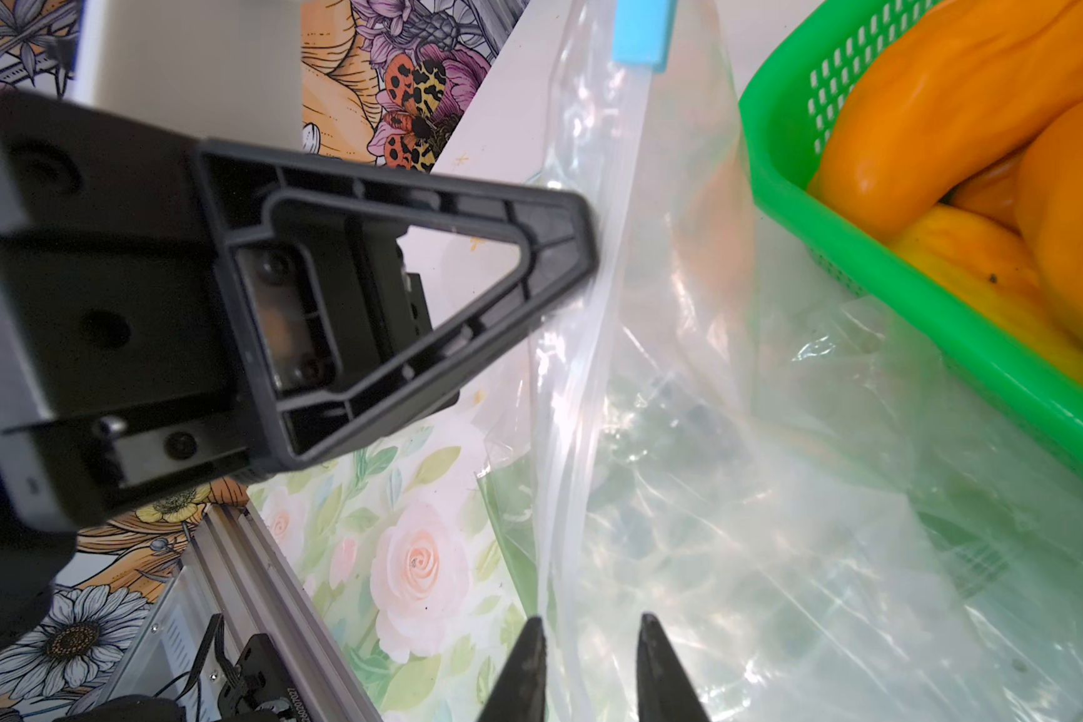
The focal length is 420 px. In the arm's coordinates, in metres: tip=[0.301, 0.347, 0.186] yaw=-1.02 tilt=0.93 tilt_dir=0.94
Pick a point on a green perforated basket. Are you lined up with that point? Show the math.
Green perforated basket: pixel (794, 97)
Spot straight below the gripper: (727, 597)
Offset right in the image ~ 0.073 m
Offset up in the image ~ 0.235 m
Image right, in the arm's axes = (cos(yaw), sin(yaw)) = (cos(-1.02), sin(-1.02)) = (0.523, -0.852)
Image up, in the arm's axes = (-sin(yaw), cos(yaw)) = (0.852, 0.523)
Move = offset right * image right + offset up * image up = 0.073 * (0.523, -0.852) + 0.235 * (0.852, 0.523) = (0.238, 0.061) m
Target = tip + move = (0.301, 0.347) + (0.238, 0.061) = (0.539, 0.408) m
Distance to move = sqrt(0.238**2 + 0.061**2) = 0.246 m
Lined up (within 0.02 m)? 0.246 >= 0.02, so no
